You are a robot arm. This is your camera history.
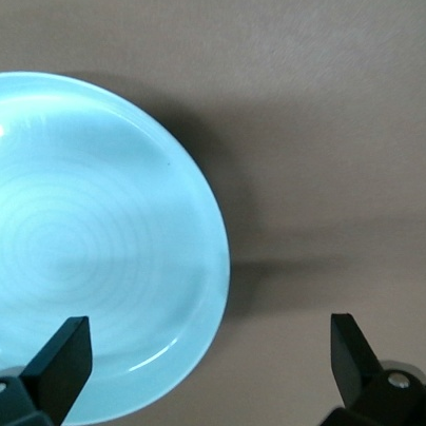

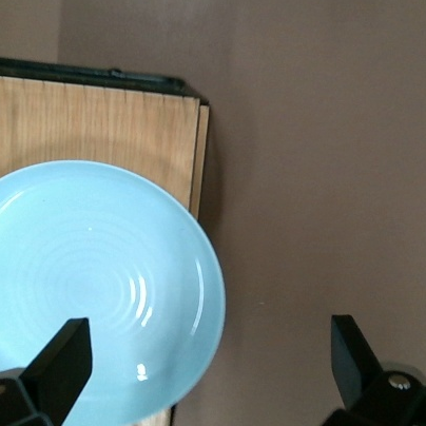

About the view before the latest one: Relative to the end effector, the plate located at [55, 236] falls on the left.
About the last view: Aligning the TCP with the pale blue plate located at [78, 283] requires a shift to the left.
